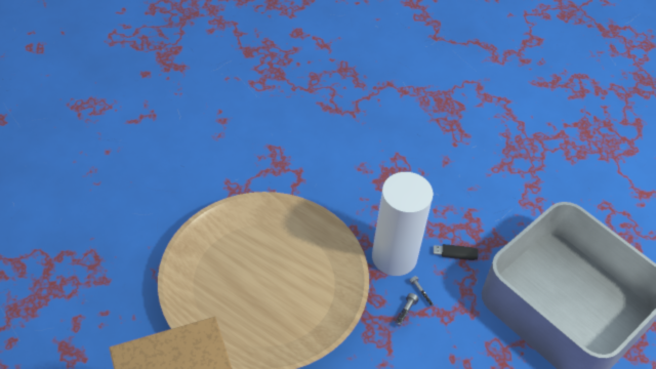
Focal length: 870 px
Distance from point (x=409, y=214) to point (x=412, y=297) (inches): 3 inches
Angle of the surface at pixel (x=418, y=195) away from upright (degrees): 90°
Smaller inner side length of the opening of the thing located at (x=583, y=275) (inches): 4 inches
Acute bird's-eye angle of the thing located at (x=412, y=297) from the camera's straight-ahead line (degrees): 26°
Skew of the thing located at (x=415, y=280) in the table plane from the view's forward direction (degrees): 34°
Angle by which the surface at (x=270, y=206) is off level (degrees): 24°
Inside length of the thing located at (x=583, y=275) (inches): 4 inches
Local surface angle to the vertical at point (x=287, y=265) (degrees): 90°
